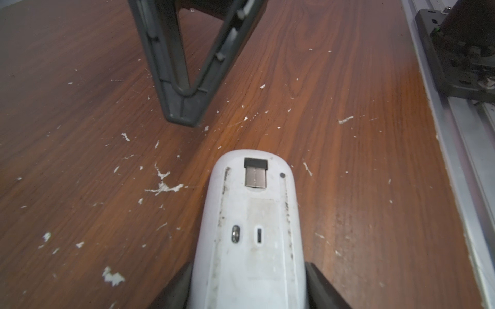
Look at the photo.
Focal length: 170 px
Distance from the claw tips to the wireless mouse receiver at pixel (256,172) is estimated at 2 inches.
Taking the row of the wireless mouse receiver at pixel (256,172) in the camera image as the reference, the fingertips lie below it.
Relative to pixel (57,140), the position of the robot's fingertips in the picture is lower.
